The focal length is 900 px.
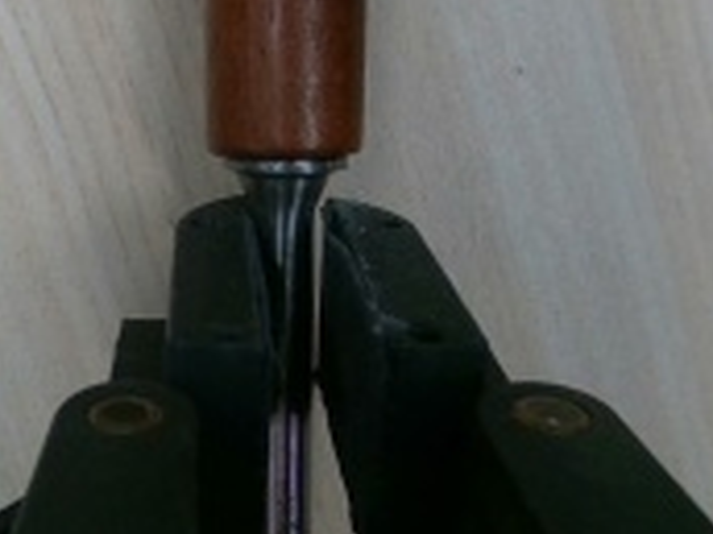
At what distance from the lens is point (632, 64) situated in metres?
0.123

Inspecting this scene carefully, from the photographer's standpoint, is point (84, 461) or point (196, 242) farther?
point (196, 242)

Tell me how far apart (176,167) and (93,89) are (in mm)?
14

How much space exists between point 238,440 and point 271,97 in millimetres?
31

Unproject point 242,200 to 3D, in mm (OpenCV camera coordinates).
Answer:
(-13, -7, 98)

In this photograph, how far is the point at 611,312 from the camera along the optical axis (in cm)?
13.0

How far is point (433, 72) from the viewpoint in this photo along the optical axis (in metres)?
0.116

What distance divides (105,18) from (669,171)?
0.077 metres

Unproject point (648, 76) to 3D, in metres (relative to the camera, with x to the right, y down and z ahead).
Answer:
(0.037, -0.025, 0.124)

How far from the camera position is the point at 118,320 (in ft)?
0.367

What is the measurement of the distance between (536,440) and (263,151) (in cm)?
3.5

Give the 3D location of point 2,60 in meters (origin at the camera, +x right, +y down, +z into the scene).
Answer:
(-0.042, -0.025, 0.102)

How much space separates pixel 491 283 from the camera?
4.89 inches

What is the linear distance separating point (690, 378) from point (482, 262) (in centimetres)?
3.5

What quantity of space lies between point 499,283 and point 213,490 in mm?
60

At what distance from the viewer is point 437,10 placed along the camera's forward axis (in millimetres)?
115

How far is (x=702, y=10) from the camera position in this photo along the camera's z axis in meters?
0.124

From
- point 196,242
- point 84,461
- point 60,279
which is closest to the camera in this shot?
point 84,461

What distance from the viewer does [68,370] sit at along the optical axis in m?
0.112

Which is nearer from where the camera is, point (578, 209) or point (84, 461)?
point (84, 461)

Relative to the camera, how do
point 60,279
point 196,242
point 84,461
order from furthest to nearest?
point 60,279 > point 196,242 > point 84,461

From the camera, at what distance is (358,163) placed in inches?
4.57

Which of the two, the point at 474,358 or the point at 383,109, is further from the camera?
the point at 383,109
